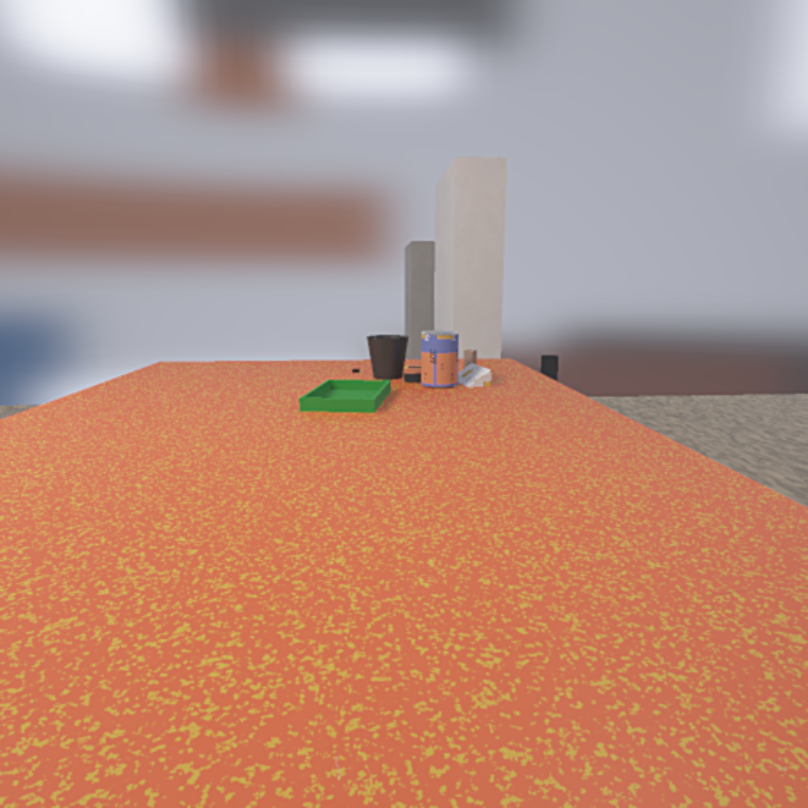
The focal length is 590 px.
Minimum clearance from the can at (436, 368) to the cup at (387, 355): 7.2 centimeters
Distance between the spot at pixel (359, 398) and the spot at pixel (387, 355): 32.8 centimeters
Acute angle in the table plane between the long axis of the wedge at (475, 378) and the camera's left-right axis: 76 degrees
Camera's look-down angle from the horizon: 11 degrees
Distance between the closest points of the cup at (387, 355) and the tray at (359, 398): 13.7 centimeters
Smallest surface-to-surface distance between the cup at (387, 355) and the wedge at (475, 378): 10.4 centimeters
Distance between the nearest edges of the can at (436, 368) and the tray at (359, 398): 7.9 centimeters
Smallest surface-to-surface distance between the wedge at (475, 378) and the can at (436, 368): 1.5 centimeters
